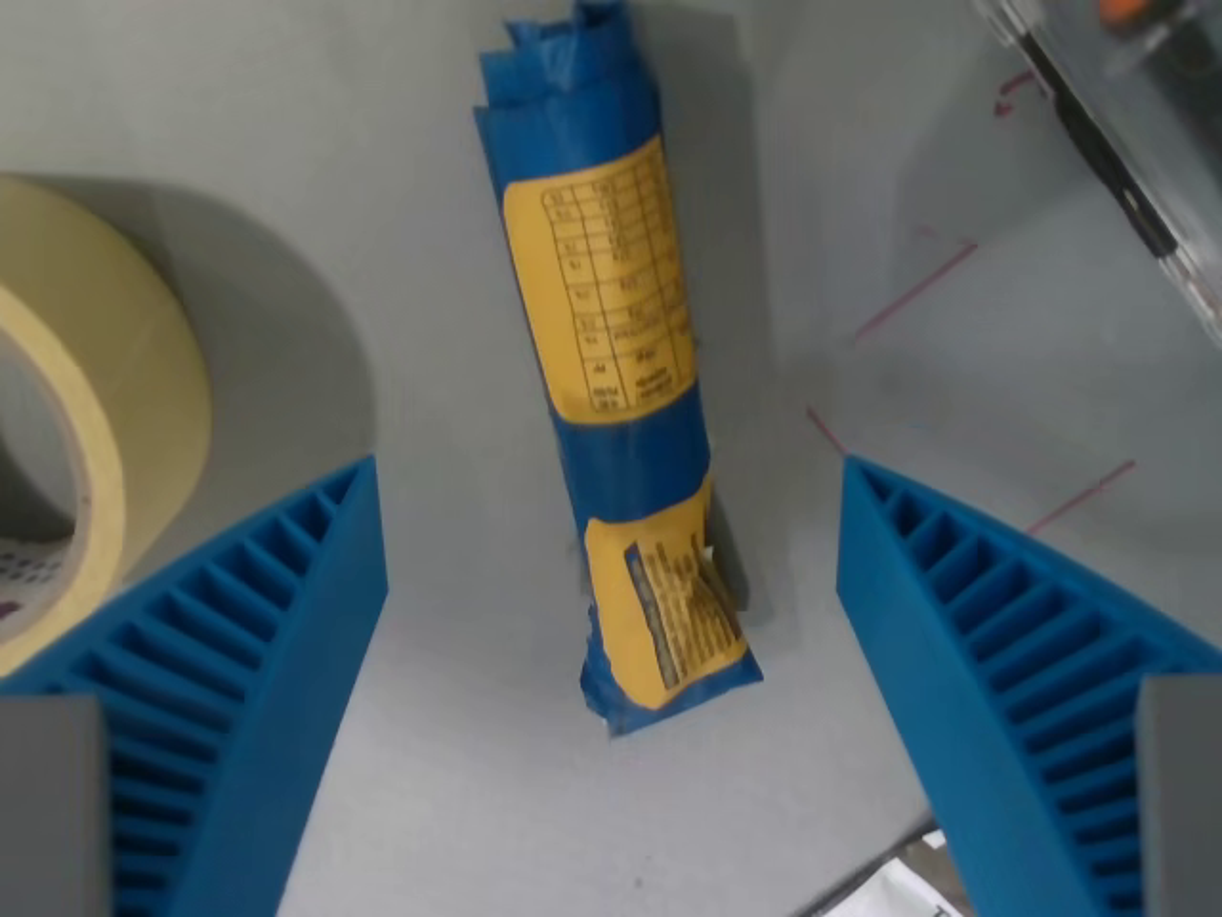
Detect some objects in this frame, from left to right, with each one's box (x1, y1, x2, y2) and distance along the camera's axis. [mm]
masking tape roll: [0, 178, 212, 676]; 219 mm
blue and yellow wrapper: [475, 2, 762, 734]; 205 mm
clear plastic box: [974, 0, 1222, 346]; 217 mm

